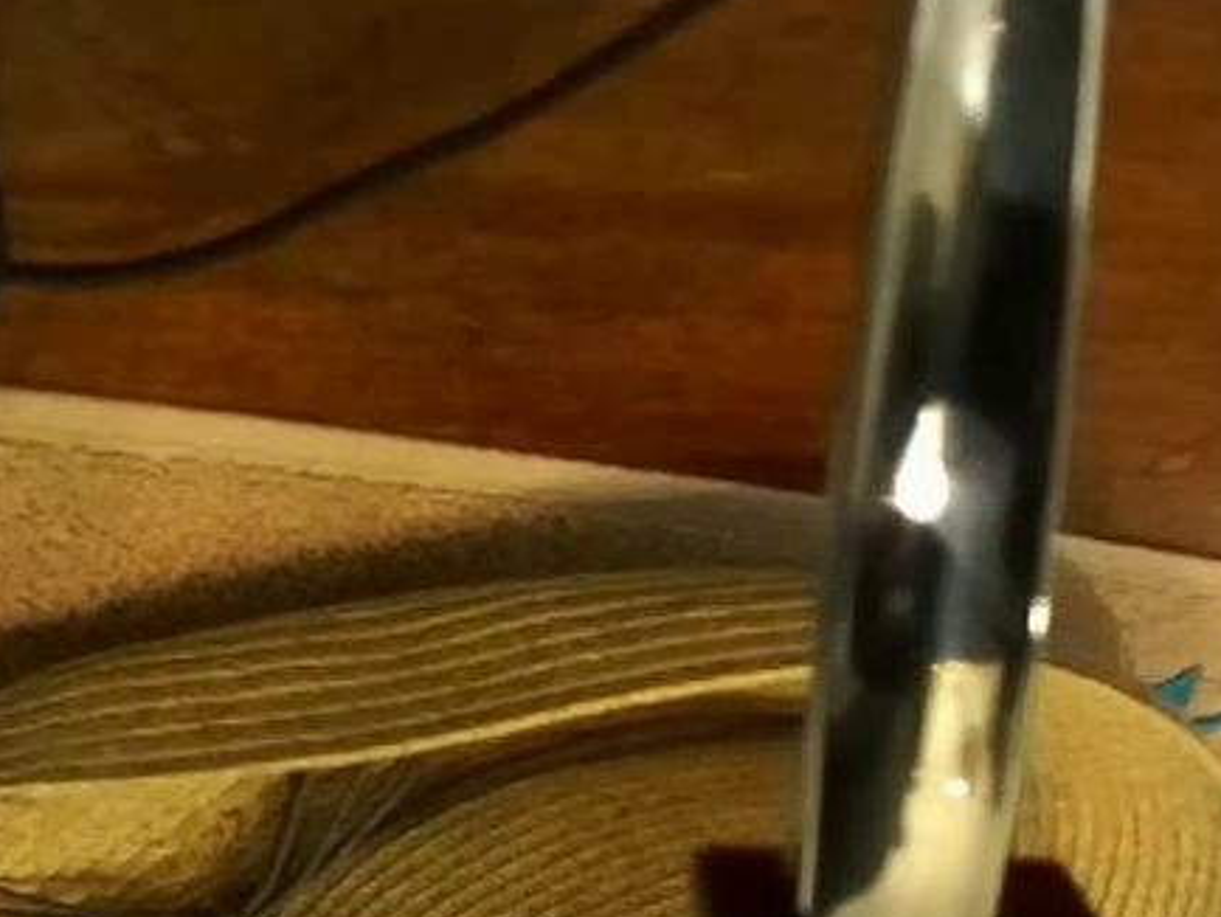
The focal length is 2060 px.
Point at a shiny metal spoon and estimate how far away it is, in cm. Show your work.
Pixel: (966, 364)
Opposite edges: (858, 379), (1067, 405)
Span in pixels = sqrt((1067 - 858)^2 + (405 - 379)^2) = 211 px
Actual span: about 1.5 cm
Depth = focal length * actual span / span in pixels = 2060 * 1.5 / 211 = 14.6 cm
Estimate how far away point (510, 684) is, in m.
0.296
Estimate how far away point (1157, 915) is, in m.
0.412
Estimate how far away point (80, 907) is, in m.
0.354
